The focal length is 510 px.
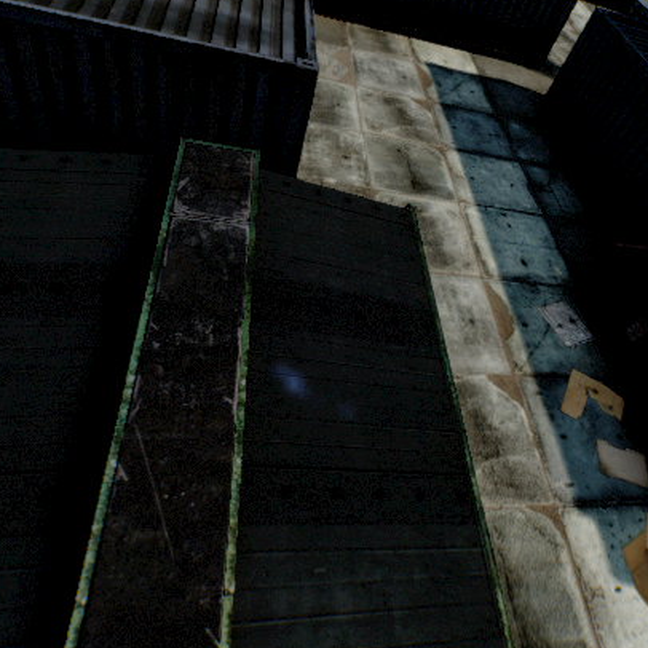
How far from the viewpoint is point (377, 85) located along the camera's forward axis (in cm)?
1231

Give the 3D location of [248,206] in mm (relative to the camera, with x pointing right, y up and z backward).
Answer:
(-487, 791, -3388)

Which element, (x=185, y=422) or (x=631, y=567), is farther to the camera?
(x=631, y=567)

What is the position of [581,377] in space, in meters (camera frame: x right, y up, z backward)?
(4.31, -0.87, -8.21)

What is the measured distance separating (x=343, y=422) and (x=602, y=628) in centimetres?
544

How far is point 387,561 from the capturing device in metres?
2.58

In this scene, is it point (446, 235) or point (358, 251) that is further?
point (446, 235)

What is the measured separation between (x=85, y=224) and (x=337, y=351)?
176 cm

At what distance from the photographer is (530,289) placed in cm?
916

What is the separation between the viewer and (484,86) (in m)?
13.6

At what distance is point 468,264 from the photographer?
9.21m

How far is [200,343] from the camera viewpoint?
2752mm

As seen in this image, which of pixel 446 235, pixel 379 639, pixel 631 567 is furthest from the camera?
pixel 446 235

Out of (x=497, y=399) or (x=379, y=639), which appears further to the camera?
(x=497, y=399)

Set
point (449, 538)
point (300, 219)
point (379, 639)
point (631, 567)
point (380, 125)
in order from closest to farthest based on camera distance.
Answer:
point (379, 639) < point (449, 538) < point (300, 219) < point (631, 567) < point (380, 125)

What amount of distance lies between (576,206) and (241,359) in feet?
35.7

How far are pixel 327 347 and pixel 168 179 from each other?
1653 millimetres

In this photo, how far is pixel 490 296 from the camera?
29.1 feet

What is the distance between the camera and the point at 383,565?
2569 mm

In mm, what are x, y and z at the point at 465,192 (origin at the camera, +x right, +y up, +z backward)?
(3061, 2865, -10491)

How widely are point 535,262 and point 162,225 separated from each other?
27.3 ft

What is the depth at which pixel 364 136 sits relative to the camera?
35.7 feet

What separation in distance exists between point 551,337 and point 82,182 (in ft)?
25.0
